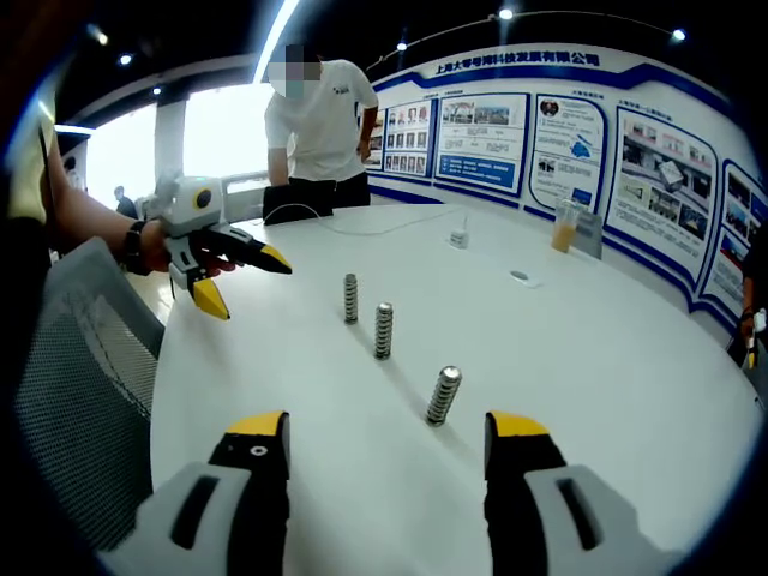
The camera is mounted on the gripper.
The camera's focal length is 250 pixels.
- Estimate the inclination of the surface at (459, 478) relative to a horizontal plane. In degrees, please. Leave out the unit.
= 0
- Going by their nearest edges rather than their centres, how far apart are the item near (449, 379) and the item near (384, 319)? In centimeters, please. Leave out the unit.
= 7.5
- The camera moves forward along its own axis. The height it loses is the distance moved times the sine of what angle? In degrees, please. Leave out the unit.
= 28
